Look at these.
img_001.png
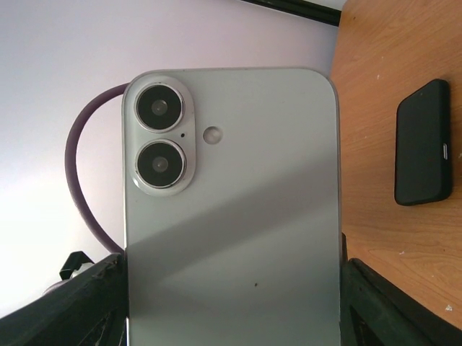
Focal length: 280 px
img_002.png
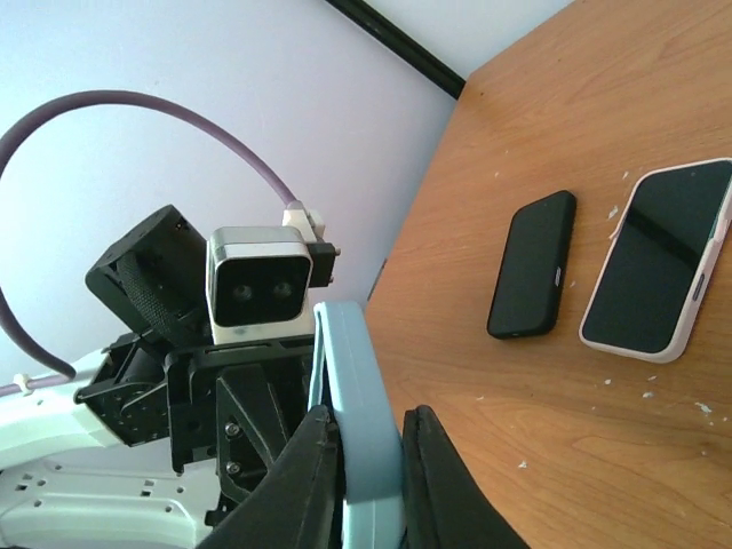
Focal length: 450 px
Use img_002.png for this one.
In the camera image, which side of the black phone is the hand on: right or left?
Left

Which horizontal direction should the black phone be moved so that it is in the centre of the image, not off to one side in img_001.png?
Left

